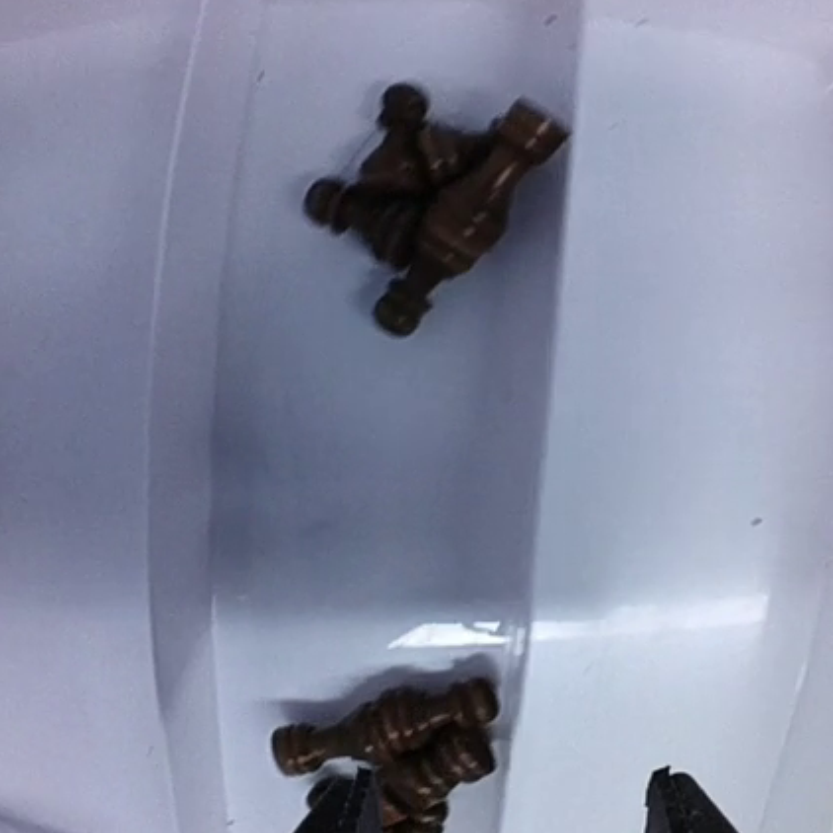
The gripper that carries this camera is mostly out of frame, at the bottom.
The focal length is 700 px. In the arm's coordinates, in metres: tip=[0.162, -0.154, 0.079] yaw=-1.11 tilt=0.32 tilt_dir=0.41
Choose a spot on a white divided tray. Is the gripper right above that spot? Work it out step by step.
White divided tray: at (188, 510)
Where the gripper would land: (504, 632)
Gap right in the picture: about -0.076 m
Gap up in the picture: about 0.032 m
Picture right, in the arm's axes = (cos(yaw), sin(yaw)) = (cos(-1.11), sin(-1.11)) = (0.445, -0.896)
Picture up, in the arm's axes = (-sin(yaw), cos(yaw)) = (0.896, 0.445)
Move = gap right * picture right + gap up * picture up = -0.076 * (0.445, -0.896) + 0.032 * (0.896, 0.445) = (-0.005, 0.082) m
New position = tip + move = (0.162, -0.154) + (-0.005, 0.082) = (0.157, -0.072) m
Distance to move = sqrt((-0.005)^2 + 0.082^2) = 0.082 m
Lined up (within 0.02 m)? 0.082 >= 0.02, so no
